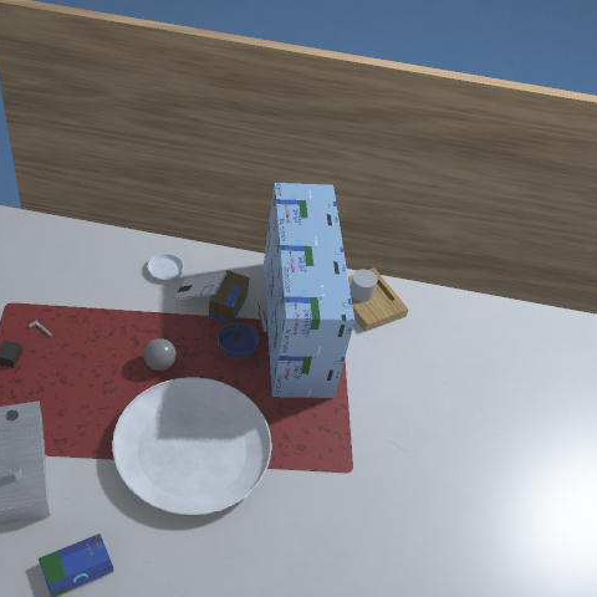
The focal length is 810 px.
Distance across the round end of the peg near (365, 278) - 34 millimeters
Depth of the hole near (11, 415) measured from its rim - 13 millimeters
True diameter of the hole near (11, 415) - 15 millimeters
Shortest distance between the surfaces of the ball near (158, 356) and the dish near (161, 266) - 122 millimeters
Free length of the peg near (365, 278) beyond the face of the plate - 29 millimeters
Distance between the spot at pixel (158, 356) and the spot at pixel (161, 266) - 188 millimeters
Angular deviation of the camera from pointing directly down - 43°
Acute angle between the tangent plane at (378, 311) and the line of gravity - 89°
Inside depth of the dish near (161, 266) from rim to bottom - 7 millimeters
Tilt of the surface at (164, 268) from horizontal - 0°
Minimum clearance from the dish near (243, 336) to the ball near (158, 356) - 57 millimeters
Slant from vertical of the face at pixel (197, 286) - 55°
